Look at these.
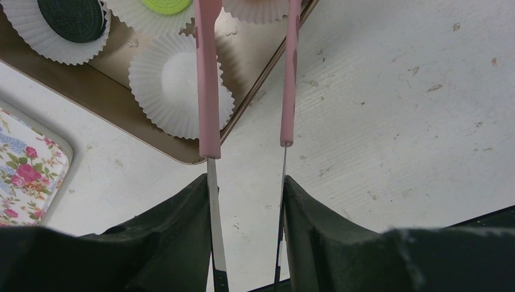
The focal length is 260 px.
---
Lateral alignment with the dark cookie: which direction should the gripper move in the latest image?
Left.
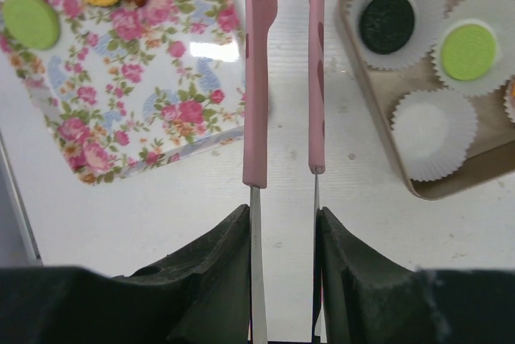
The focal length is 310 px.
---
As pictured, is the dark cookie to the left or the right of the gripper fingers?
Right.
